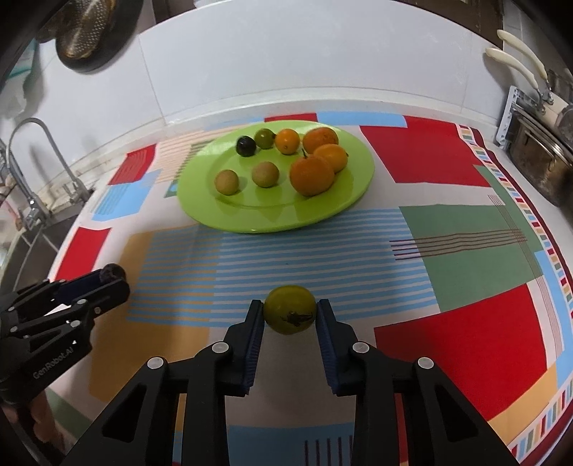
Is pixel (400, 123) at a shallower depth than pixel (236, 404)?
no
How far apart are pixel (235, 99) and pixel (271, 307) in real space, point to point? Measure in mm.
around 347 mm
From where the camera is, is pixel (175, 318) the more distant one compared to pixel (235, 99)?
no
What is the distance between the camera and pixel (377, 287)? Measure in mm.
around 148 mm
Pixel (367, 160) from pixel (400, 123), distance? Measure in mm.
around 178 mm
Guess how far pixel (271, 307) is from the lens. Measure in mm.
around 108 mm
